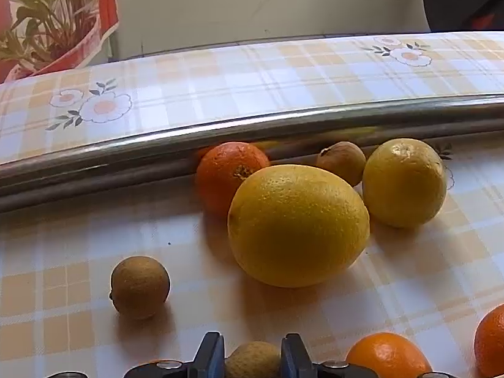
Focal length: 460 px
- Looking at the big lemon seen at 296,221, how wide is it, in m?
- 0.06 metres.
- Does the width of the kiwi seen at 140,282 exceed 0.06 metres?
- No.
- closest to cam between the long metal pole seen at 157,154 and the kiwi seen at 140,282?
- The kiwi.
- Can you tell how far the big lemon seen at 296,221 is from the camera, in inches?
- 7 inches.
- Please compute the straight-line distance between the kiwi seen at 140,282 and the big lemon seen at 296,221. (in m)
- 0.07 metres.
